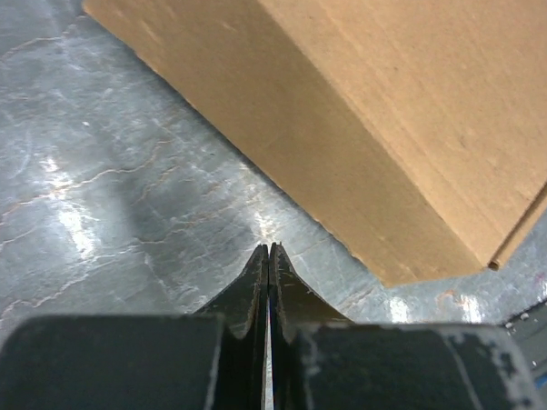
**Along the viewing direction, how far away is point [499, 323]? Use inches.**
9.3 in

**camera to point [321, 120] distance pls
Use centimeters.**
12.0 cm

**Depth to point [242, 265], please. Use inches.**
6.6 in

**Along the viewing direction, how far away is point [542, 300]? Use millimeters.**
247 mm

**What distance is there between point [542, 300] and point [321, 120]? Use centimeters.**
23.5 cm

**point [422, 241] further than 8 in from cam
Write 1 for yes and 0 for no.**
0

